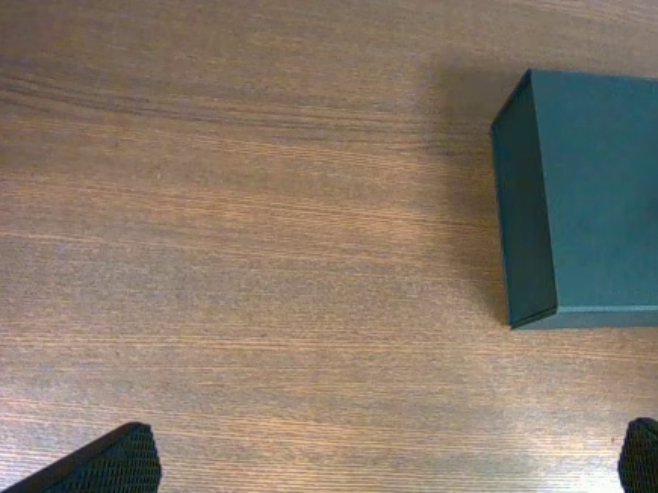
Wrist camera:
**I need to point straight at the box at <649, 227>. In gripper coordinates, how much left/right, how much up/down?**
right 17.9 centimetres and down 5.0 centimetres

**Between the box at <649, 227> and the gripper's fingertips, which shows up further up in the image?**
the box at <649, 227>

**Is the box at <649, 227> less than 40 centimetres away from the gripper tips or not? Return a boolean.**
true

